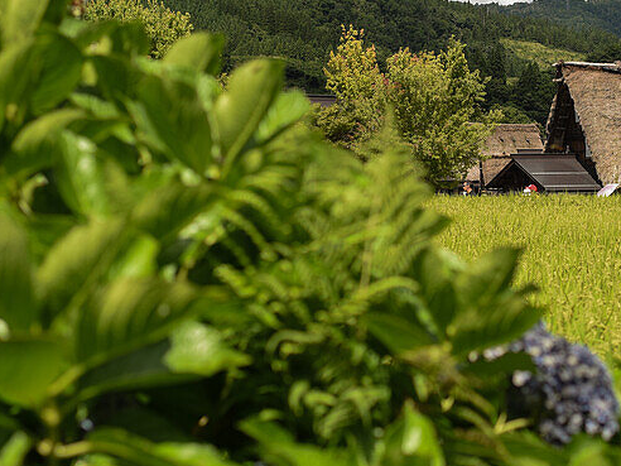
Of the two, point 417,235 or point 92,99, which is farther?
point 92,99

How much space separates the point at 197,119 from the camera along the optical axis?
92 cm

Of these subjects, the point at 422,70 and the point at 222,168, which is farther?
the point at 422,70

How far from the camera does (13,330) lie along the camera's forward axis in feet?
2.49

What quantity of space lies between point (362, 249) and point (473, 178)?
39850 millimetres

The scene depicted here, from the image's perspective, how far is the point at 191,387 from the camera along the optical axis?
93 cm

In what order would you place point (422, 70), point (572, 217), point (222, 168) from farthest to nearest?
point (422, 70)
point (572, 217)
point (222, 168)

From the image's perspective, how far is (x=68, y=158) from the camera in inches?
36.8

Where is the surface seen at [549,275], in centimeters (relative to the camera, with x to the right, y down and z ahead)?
(153, 28, 449)

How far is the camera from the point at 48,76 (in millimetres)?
1029

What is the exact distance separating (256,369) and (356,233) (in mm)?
214

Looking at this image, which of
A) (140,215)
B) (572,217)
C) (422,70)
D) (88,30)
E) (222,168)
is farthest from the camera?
(422,70)

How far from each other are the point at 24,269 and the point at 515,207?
34.1 feet

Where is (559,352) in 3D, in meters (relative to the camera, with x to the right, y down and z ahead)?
(0.33, 0.16, 0.92)

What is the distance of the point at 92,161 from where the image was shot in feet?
3.09

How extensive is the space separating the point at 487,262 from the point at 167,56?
695 mm

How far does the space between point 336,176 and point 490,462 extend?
0.42 m

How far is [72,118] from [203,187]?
0.24 meters

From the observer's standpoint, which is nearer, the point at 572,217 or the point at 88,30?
the point at 88,30

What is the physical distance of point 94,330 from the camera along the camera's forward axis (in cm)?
71

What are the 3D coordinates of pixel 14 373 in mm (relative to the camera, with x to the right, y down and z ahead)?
(-247, 117, 702)

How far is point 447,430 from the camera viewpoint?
2.95 feet

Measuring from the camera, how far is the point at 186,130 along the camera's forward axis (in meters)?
0.94
